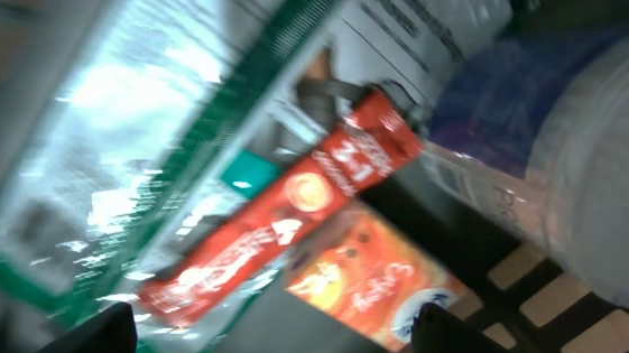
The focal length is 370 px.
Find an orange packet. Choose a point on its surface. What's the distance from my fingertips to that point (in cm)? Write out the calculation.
Where the fingertips would meet: at (269, 322), depth ≈ 9.5 cm
Orange packet: at (366, 277), depth ≈ 16.0 cm
Ahead = object depth − fingertip depth = 16.0 − 9.5 = 6.5 cm
Right of the fingertips ≈ 4.2 cm
Down from the fingertips ≈ 0.3 cm
Straight-line distance = √(ahead² + right² + down²) = √(6.5² + 4.2² + 0.3²) = 7.7 cm
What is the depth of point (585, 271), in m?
0.10
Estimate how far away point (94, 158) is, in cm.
16.7
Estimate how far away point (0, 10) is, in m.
0.12
